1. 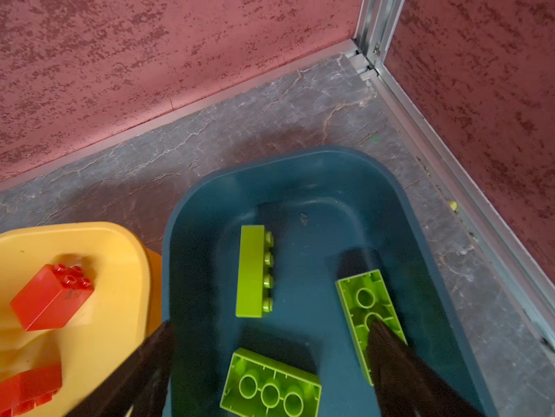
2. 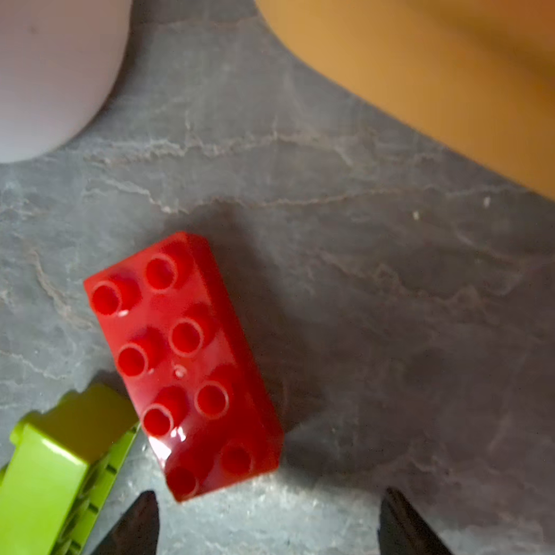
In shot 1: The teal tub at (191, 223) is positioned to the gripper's left.
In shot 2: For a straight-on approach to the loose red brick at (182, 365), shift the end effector 2.0 cm left and 3.2 cm up.
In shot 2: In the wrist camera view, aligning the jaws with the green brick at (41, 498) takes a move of 5.6 cm left and 0.6 cm up.
